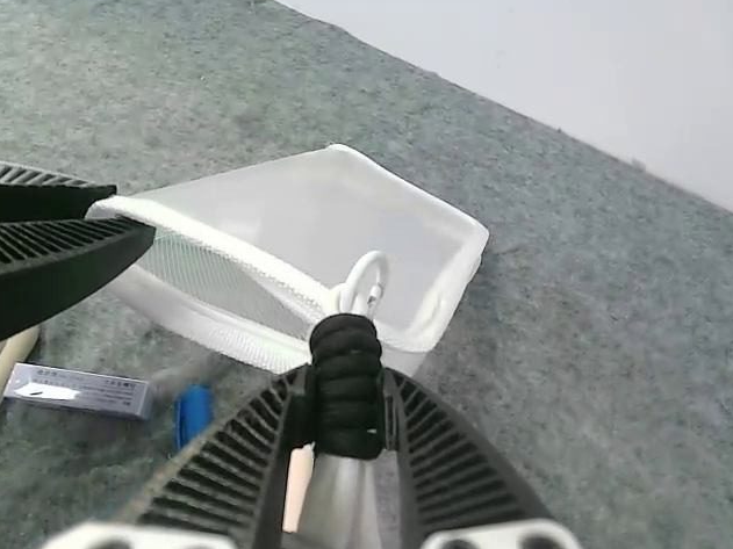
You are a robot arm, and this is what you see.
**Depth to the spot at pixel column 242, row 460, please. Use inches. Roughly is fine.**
Roughly 4 in.

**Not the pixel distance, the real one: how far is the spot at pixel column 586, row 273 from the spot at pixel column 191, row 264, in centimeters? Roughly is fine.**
Roughly 29 cm.

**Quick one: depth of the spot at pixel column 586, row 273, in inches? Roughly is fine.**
Roughly 15 in.

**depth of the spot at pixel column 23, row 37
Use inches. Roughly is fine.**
Roughly 17 in.

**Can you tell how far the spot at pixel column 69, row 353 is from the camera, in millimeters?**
Roughly 275 mm.

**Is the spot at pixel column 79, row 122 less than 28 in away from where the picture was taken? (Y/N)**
Y.

